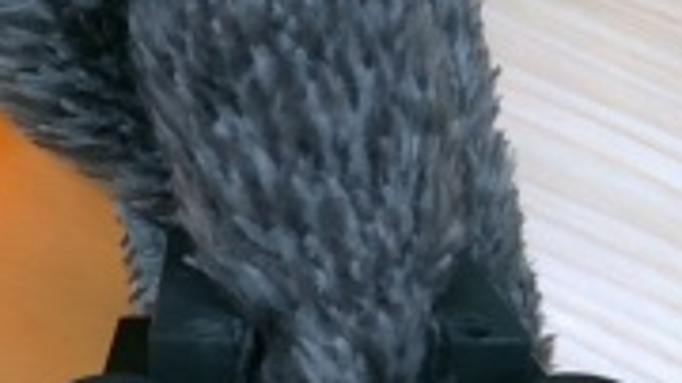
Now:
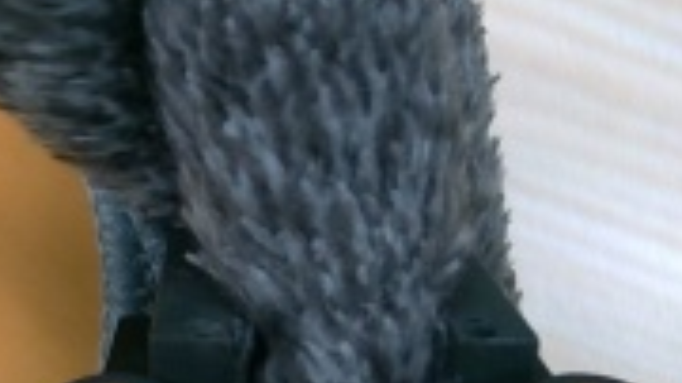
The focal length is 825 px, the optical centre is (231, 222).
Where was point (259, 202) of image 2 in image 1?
moved
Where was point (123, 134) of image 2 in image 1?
moved
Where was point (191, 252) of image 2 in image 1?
on the gripper
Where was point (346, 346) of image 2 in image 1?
moved
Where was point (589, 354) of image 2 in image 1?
out of view
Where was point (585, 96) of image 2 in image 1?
[674, 249]
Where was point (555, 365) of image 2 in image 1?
out of view
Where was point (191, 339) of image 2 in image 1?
on the gripper
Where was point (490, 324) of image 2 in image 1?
on the gripper
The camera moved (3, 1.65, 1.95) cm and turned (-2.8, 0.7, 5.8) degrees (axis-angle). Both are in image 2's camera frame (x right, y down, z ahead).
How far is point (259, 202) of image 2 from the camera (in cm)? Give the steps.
Match in image 1: it moved, so can't triangulate
Depth by eye ≈ 7.4 cm
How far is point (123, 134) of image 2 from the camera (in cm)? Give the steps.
Match in image 1: it moved, so can't triangulate
Depth by eye ≈ 8.7 cm
